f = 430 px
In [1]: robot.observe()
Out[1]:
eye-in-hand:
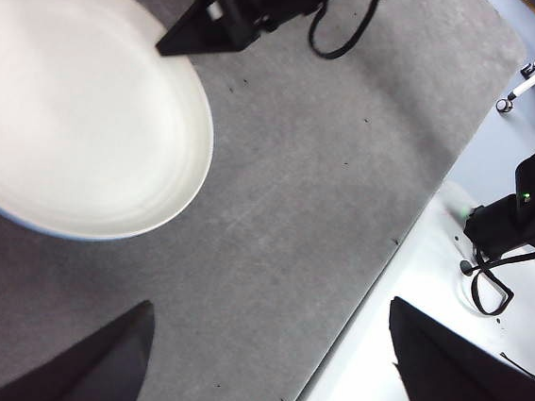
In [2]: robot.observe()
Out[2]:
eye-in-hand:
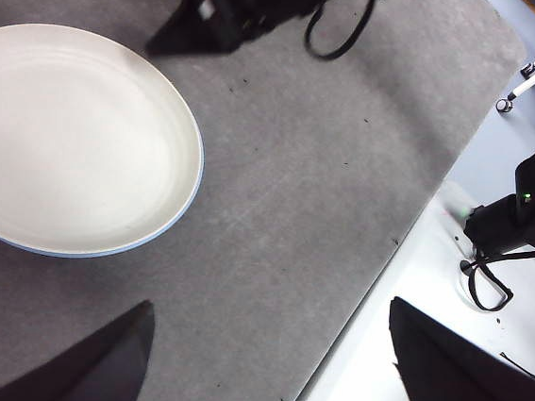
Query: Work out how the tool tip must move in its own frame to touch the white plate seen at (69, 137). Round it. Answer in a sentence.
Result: Move the gripper 16 centimetres to the left, 1 centimetre up and 23 centimetres forward.
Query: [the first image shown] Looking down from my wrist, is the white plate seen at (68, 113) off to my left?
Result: yes
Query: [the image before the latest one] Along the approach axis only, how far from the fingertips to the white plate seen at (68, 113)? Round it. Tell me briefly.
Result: 21 centimetres forward.
